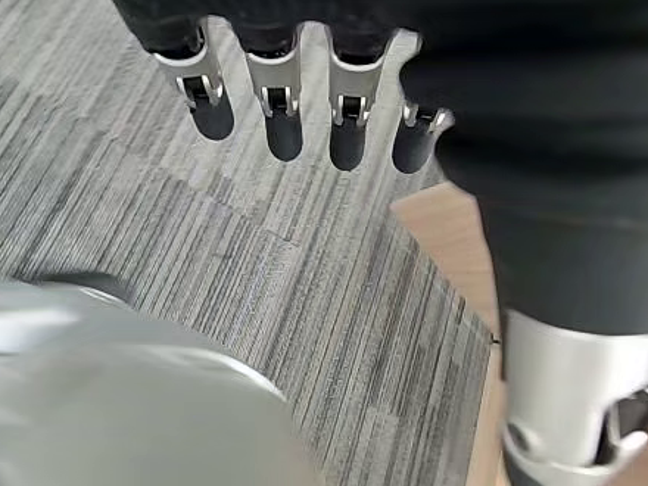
[request] Let me know whether point (277, 150) is farther from the camera than 0.28 metres.
[reply] no
[request] Camera-to-point (206, 83) range (m)?
[reply] 0.157 metres
[request] Point (555, 296) further away than point (152, 52)?
[reply] no
[request] How far from the camera would you say point (439, 314) is (m)?
[reply] 0.907 metres
[request] which one closer to camera, point (520, 246) or point (173, 199)?
[reply] point (520, 246)
